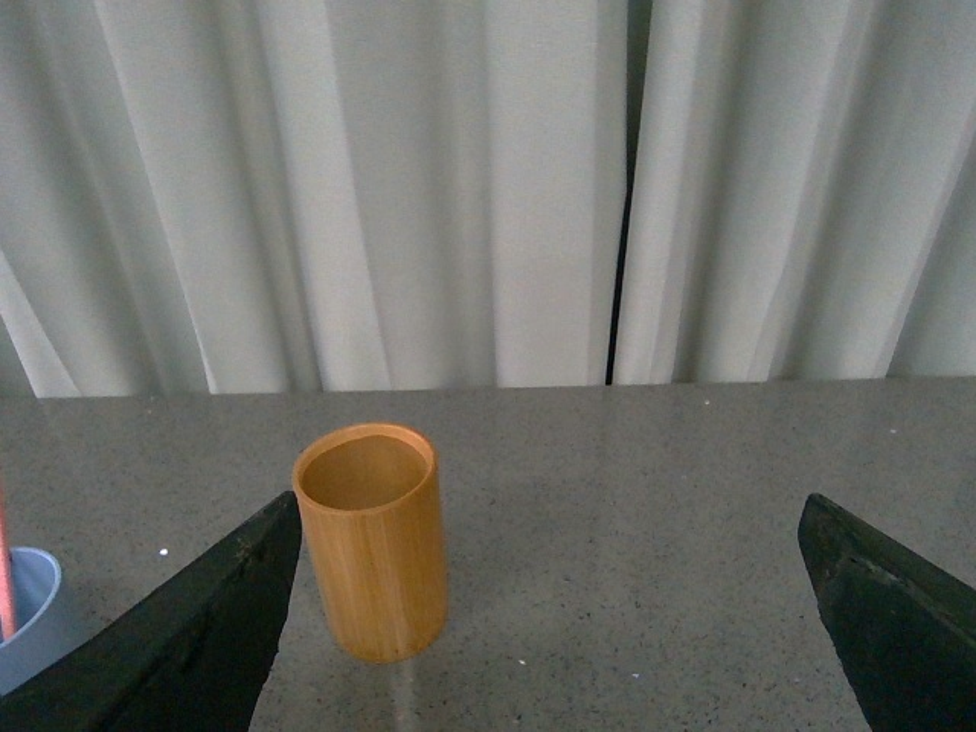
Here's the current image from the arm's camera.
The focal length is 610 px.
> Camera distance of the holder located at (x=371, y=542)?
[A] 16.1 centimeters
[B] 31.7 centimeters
B
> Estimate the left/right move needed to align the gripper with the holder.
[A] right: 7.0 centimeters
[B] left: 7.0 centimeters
B
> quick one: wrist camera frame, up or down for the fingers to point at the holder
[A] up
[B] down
B
